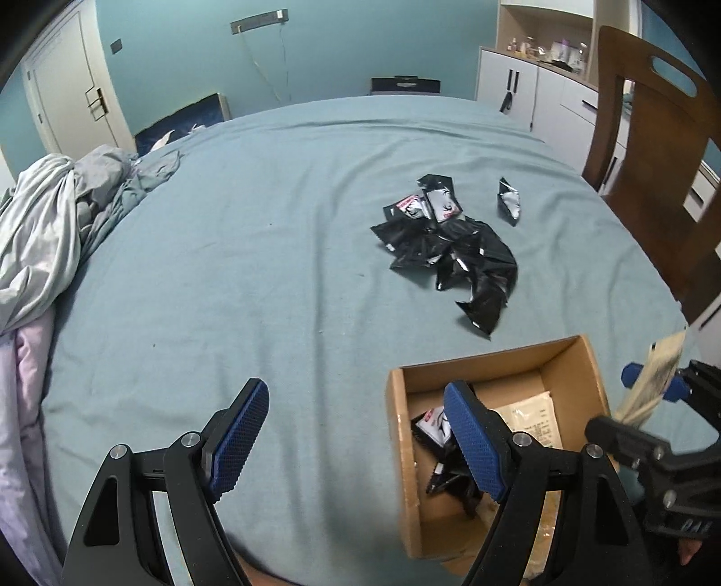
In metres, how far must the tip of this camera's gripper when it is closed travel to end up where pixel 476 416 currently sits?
0.06

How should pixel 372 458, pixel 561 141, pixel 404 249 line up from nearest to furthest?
pixel 372 458, pixel 404 249, pixel 561 141

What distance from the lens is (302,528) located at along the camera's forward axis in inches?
6.80

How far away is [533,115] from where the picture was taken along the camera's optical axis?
96.4 centimetres

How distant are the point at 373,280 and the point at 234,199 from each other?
29.4 cm

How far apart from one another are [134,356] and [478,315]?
396 millimetres

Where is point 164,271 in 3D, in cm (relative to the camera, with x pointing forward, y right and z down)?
(33.2, -28.0, -5.4)

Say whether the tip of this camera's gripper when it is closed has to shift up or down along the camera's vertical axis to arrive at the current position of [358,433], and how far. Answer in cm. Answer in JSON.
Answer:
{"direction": "down", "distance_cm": 7.1}

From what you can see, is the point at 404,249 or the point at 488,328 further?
the point at 404,249

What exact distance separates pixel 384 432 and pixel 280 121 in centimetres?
78.0

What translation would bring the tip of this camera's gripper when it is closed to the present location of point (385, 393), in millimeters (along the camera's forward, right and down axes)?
(85, 23, 34)

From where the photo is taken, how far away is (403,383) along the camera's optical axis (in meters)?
0.17

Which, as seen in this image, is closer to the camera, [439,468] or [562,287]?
[439,468]

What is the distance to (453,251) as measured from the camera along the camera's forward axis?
0.28 m

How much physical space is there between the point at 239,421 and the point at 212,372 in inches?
7.78

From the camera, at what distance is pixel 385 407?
230mm

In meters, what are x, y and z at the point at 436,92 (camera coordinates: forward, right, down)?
(1.249, 0.471, -1.287)

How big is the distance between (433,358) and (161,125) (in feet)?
6.44

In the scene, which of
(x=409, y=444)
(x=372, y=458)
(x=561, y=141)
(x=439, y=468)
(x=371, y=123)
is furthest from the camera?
(x=561, y=141)

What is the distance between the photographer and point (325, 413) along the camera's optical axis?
0.23 meters

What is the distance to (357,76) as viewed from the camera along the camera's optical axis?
1.24 metres

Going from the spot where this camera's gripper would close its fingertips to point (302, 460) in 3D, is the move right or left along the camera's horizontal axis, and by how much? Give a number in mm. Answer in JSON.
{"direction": "left", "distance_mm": 46}

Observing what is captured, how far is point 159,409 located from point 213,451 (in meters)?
0.24

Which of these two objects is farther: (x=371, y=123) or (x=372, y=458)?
(x=371, y=123)

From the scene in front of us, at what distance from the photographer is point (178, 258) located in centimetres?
34.3

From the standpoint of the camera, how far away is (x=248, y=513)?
177 millimetres

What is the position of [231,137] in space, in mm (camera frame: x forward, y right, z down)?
(602, -344, -466)
